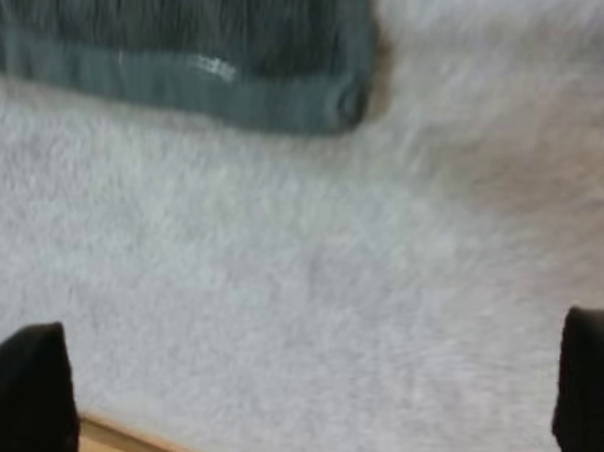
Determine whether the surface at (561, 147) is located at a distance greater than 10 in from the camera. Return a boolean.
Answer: False
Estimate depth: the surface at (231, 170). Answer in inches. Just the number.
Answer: 9.4
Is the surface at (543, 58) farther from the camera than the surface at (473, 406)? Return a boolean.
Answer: False
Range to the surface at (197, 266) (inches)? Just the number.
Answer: 10.2
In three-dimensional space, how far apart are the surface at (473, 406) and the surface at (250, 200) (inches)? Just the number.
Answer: 3.2
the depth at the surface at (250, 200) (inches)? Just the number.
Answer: 9.3
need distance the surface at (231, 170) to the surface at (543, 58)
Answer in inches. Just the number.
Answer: 3.8
